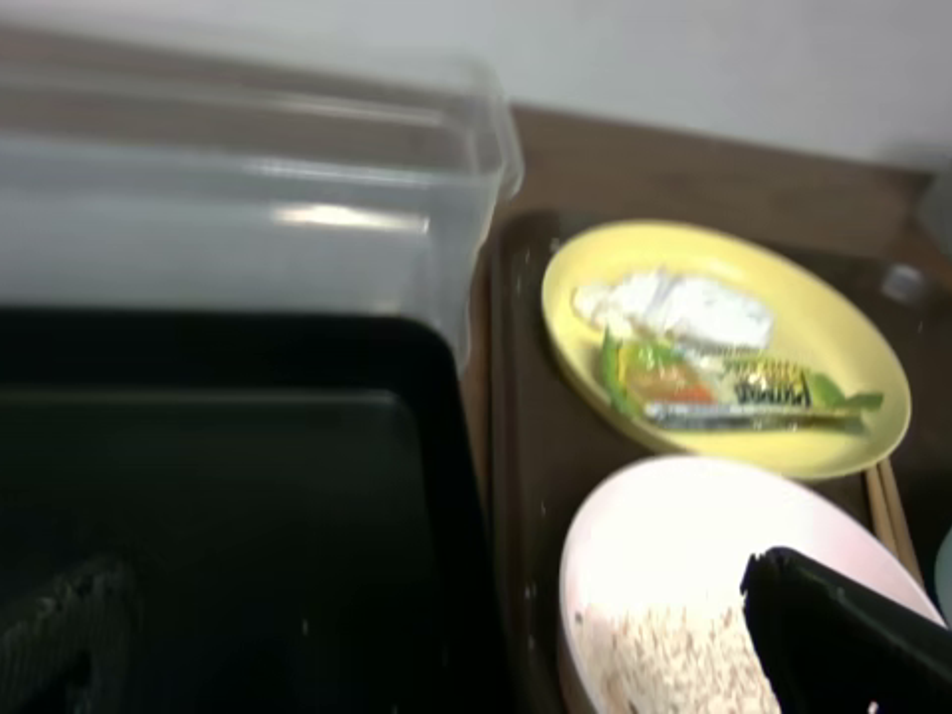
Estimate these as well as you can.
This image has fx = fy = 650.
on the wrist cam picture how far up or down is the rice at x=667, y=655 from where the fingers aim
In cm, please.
down 11.6 cm

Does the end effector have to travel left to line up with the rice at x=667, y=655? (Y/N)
N

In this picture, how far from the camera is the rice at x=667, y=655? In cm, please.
about 21.9 cm

